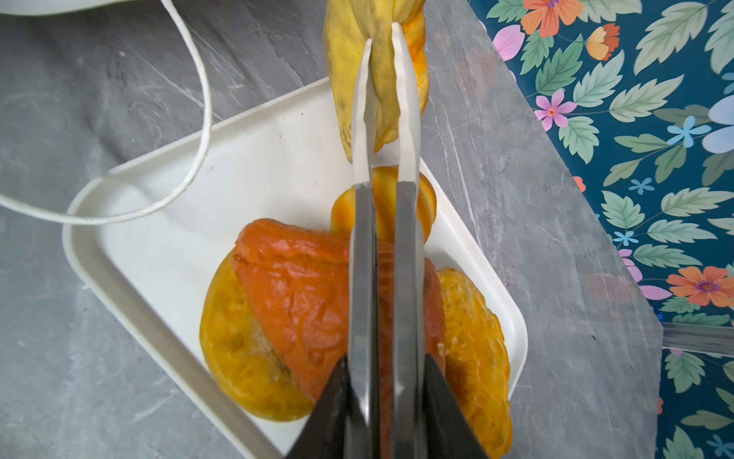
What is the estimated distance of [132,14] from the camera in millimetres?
160

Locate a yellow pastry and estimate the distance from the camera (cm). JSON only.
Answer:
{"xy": [341, 79], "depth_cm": 15.8}

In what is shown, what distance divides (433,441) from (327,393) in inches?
1.25

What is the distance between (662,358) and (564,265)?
37.3 centimetres

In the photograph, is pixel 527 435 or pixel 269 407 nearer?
pixel 269 407

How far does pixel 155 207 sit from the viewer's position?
0.140 m

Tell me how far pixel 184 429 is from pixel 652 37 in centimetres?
55.5

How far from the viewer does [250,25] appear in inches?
7.79

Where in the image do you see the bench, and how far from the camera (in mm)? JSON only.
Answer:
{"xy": [99, 79], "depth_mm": 147}

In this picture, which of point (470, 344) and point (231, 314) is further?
point (470, 344)

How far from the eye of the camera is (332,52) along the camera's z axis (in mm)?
156

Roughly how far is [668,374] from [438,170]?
0.594 metres

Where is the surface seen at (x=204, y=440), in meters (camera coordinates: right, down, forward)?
(-0.097, 0.110, 0.139)

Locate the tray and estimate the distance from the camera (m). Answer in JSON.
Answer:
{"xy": [176, 176], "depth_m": 0.153}

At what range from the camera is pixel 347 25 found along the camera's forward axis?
14.2 cm

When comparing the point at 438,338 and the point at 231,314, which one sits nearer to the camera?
the point at 231,314

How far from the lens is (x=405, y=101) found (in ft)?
0.343

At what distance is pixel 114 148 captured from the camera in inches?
5.69

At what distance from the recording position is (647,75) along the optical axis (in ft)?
1.079

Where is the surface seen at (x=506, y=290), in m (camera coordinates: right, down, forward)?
(0.123, 0.065, 0.262)
